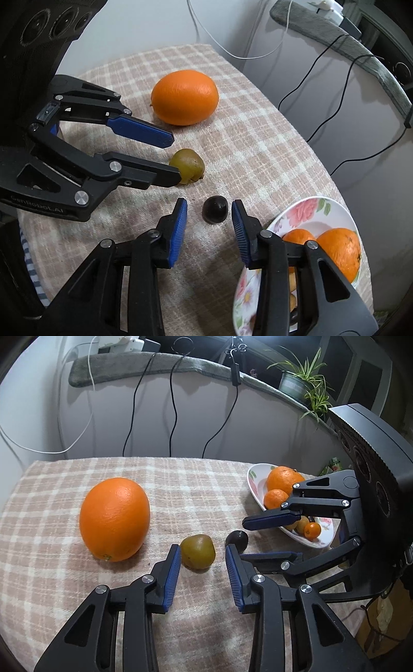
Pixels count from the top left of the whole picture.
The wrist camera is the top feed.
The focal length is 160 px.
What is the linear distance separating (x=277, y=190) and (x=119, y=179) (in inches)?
6.21

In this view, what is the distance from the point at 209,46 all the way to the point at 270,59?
188 mm

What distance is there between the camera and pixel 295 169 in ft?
0.608

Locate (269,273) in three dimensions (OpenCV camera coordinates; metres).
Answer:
(0.026, 0.047, 0.052)

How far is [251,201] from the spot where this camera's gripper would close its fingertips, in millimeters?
52

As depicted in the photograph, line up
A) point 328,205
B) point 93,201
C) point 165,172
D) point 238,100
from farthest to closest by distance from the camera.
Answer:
point 238,100 → point 328,205 → point 165,172 → point 93,201

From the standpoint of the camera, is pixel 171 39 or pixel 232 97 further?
pixel 171 39

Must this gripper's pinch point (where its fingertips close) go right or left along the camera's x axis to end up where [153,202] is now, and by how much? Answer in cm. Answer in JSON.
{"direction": "left", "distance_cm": 5.2}

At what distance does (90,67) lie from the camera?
227mm

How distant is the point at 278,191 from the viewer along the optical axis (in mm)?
167

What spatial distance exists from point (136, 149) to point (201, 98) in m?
0.090

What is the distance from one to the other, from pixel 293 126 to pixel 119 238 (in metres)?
0.475

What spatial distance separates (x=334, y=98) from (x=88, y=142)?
47.2cm

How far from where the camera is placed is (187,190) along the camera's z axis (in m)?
0.153

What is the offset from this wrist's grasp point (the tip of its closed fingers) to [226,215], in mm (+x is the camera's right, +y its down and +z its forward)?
(16, 8, 3)

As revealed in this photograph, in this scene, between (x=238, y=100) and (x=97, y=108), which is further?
(x=238, y=100)

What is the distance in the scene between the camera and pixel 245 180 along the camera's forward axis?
0.168 meters

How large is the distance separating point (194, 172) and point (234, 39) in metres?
0.443

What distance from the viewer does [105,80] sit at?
0.211 metres

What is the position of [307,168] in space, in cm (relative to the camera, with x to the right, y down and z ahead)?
(14.0, 0.8, 19.0)

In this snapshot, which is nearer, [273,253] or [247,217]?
[273,253]

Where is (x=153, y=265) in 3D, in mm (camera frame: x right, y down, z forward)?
(-25, 47, 59)

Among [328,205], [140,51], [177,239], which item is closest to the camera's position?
[177,239]

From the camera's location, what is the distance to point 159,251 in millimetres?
68

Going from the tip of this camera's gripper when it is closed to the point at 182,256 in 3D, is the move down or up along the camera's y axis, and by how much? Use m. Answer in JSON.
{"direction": "down", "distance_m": 0.047}

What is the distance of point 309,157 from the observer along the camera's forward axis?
0.656 feet

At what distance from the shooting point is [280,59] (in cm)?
34.0
